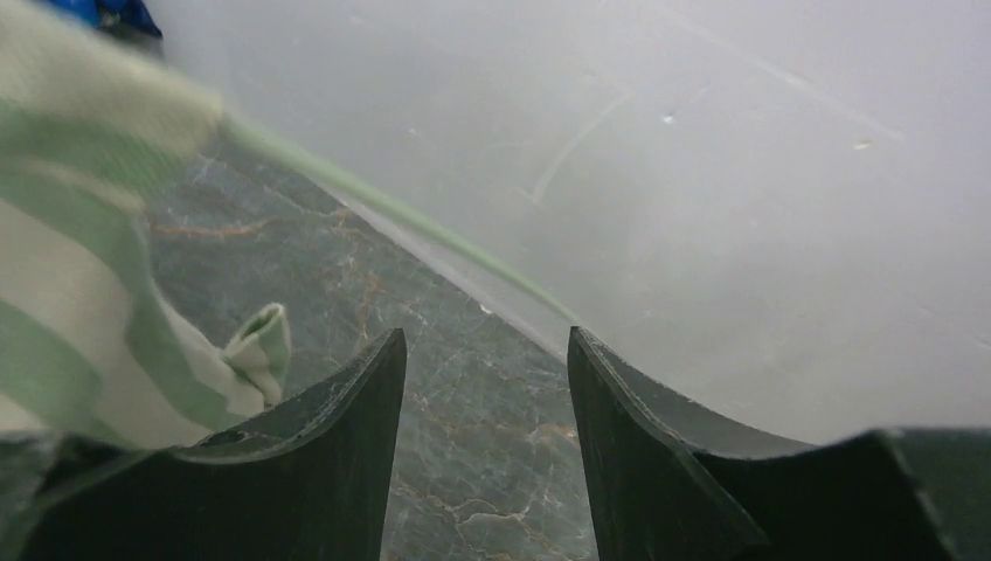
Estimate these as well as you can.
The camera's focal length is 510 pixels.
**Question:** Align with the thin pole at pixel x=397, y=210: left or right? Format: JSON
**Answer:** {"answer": "left"}

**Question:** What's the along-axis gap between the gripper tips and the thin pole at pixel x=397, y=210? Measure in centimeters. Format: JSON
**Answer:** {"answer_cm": 21.2}

